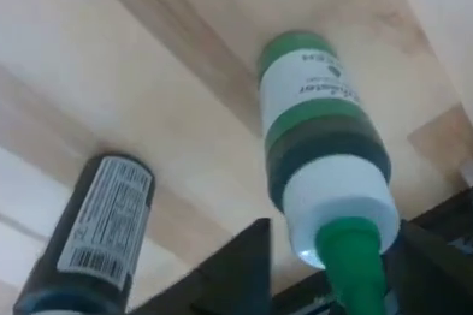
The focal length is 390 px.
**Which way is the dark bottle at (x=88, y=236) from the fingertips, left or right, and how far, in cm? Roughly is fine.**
9 centimeters left

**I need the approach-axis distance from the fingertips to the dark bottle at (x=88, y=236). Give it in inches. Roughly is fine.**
1 inch

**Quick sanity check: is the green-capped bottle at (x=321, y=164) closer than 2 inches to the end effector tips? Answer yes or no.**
yes

